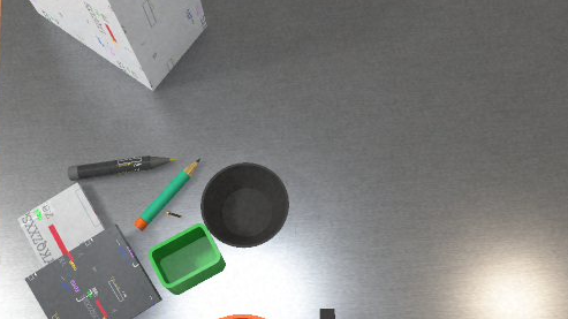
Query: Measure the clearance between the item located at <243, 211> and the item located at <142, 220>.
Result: 3.6 centimeters
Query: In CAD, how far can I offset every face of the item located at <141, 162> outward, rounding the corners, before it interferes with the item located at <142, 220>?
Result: 1.4 centimeters
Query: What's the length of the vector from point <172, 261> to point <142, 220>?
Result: 5.7 centimeters
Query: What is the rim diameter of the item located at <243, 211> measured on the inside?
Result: 8.9 centimeters
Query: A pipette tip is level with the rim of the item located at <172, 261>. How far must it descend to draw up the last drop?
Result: 4.3 centimeters
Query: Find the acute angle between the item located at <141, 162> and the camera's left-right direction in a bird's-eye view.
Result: 7 degrees
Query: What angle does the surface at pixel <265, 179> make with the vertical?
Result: 27 degrees
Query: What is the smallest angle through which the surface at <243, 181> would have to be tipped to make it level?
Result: 58 degrees
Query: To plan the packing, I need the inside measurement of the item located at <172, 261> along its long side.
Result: 6.0 centimeters
